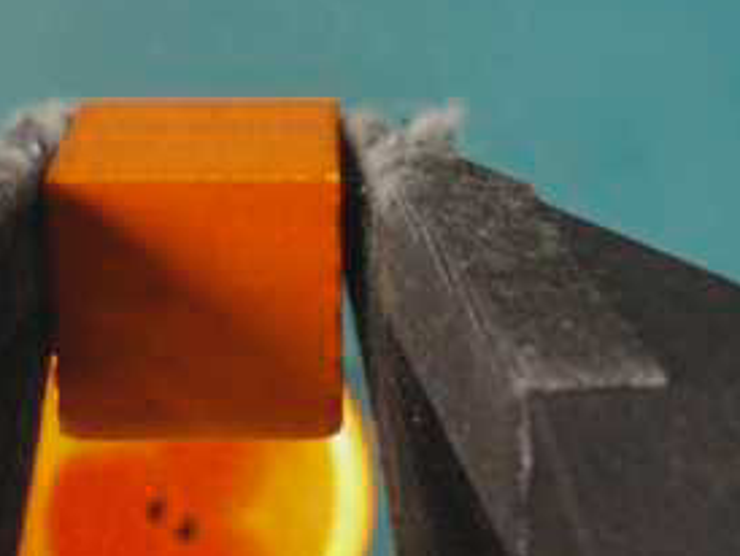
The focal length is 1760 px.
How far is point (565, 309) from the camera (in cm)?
10.2
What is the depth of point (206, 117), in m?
0.157
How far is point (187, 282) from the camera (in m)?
0.148
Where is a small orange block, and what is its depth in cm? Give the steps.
Location: (193, 209)
Endpoints: (194, 101), (194, 435)
Span in the image = 435 - 101 = 334 px
Real span ~ 3.0 cm
Depth = focal length * real span / span in the image = 1760 * 3.0 / 334 = 15.8 cm
